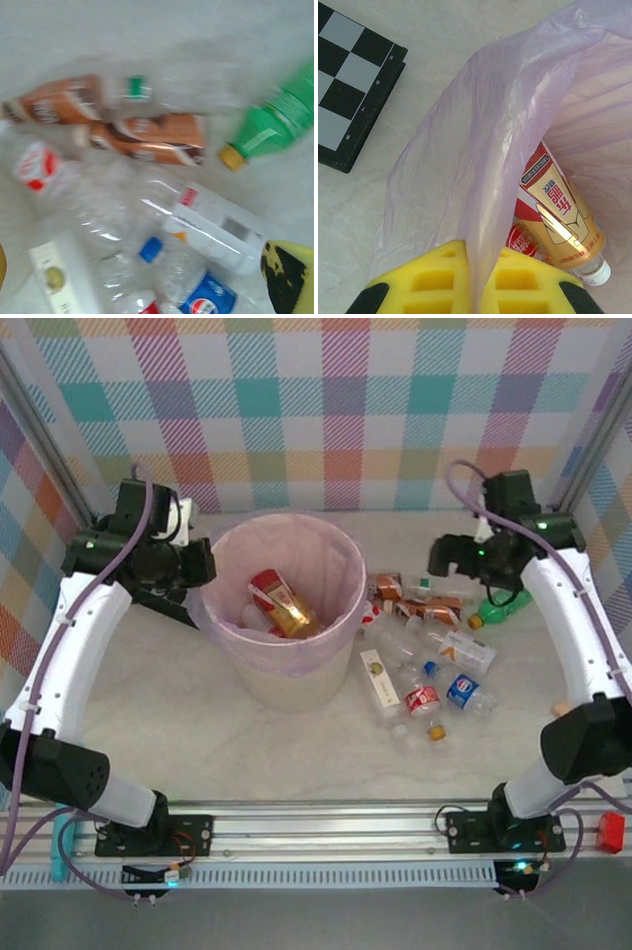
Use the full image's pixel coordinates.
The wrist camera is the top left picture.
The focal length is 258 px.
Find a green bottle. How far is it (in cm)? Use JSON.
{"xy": [289, 110], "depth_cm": 25.5}
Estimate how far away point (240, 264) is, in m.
0.25
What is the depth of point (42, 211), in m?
0.37
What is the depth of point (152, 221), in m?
0.34
